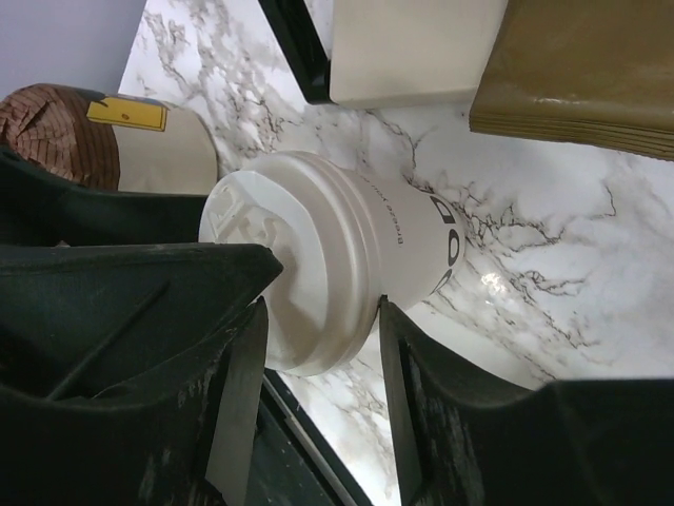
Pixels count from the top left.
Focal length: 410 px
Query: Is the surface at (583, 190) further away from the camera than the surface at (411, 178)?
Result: No.
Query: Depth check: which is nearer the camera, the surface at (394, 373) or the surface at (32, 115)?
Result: It's the surface at (394, 373).
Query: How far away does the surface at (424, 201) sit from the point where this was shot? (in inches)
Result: Depth: 8.4 inches.
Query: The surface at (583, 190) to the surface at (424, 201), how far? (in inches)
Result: I get 3.0 inches.
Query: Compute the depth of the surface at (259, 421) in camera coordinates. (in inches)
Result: The surface at (259, 421) sits about 14.3 inches away.
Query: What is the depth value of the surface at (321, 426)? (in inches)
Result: The camera is 12.7 inches from the surface at (321, 426).
